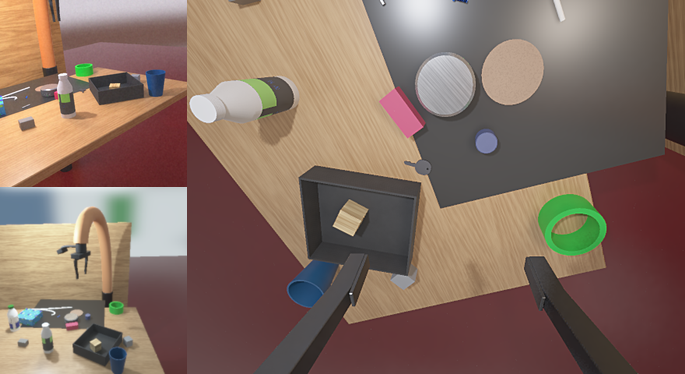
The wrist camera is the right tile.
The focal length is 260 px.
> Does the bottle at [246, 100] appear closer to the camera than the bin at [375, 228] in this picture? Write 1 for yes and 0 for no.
1
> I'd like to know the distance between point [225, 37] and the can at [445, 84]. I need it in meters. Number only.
0.344
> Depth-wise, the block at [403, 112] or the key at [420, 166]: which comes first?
block
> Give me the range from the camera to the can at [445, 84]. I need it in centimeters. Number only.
36.4
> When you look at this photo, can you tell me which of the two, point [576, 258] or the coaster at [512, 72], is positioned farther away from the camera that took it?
point [576, 258]
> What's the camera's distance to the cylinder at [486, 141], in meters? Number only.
0.402
